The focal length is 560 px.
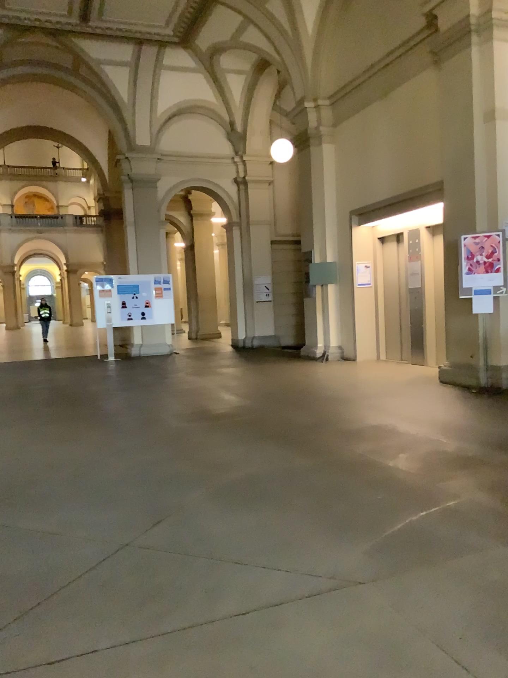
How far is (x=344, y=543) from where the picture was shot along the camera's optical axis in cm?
259

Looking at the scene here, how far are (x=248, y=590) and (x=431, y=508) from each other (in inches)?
47.3

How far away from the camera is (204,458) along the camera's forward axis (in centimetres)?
414

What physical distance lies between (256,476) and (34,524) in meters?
1.36

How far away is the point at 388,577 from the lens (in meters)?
2.25

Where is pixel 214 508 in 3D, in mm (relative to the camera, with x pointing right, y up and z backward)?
(-213, -979, -3109)

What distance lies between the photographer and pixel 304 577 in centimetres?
229

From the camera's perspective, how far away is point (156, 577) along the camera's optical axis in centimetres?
234

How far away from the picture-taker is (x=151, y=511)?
3.11 meters

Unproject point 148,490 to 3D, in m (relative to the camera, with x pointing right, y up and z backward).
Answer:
(-0.65, -0.98, -3.47)

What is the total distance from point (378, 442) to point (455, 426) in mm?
785

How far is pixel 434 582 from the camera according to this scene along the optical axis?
7.20 ft

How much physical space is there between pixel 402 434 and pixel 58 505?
8.67 feet

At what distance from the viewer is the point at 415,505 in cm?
298

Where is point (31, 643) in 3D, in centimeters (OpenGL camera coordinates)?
(-76, -107, -192)

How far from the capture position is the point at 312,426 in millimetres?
4941
